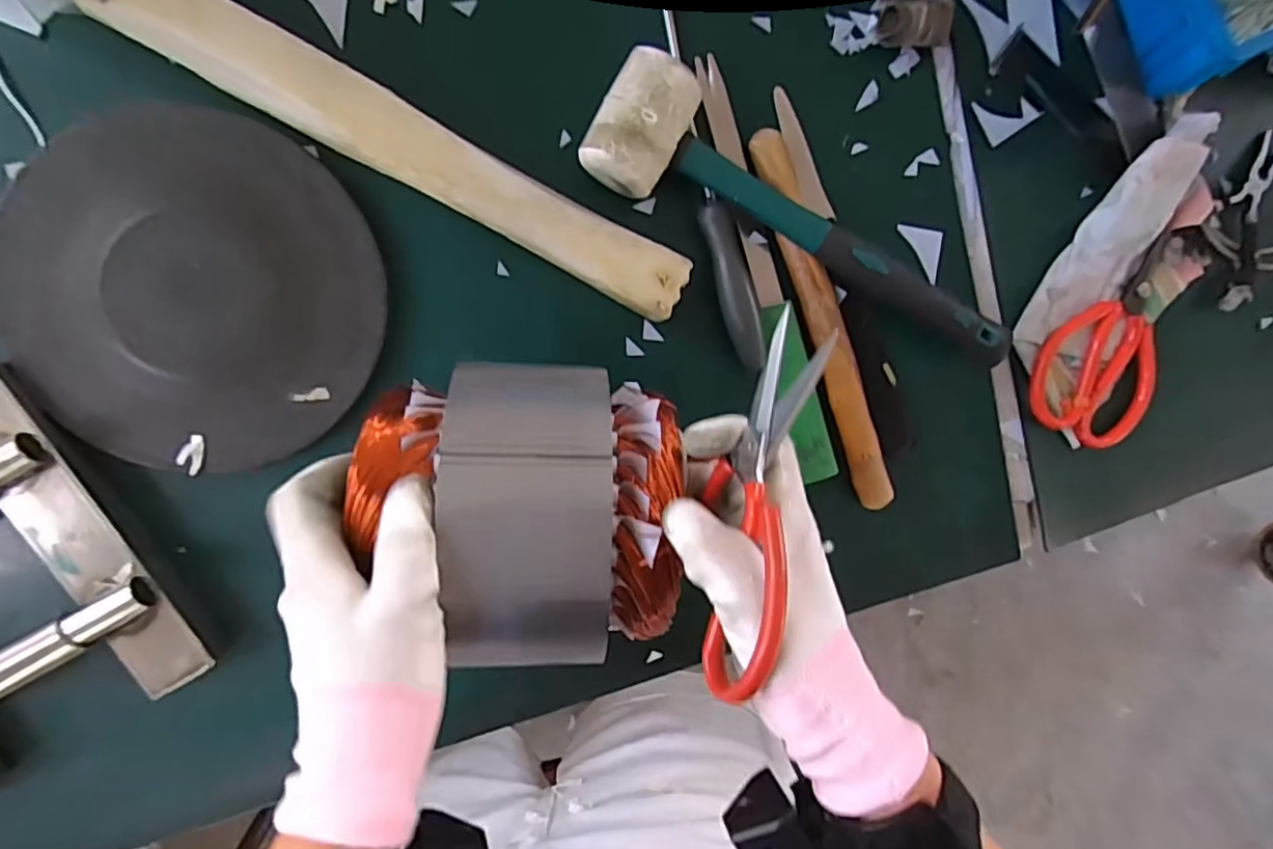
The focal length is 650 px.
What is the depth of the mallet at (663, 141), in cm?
39.1
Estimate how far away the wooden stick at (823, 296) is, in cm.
41.4
